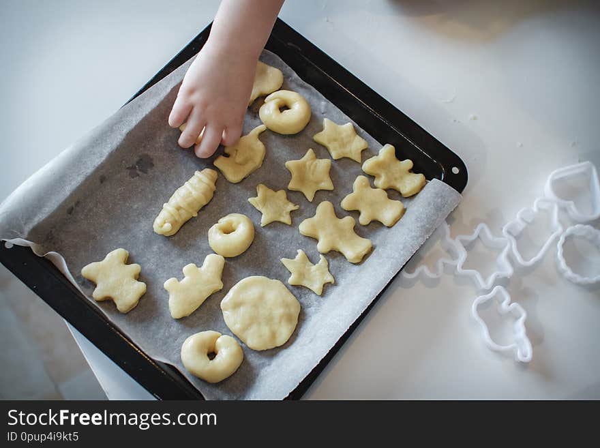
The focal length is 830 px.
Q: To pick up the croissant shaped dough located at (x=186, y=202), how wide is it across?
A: 1.4 in
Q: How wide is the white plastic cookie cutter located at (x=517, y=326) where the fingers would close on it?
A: 2.3 in
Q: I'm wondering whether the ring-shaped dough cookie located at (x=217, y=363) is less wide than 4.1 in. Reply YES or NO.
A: YES
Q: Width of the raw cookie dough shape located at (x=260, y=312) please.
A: 3.4 in
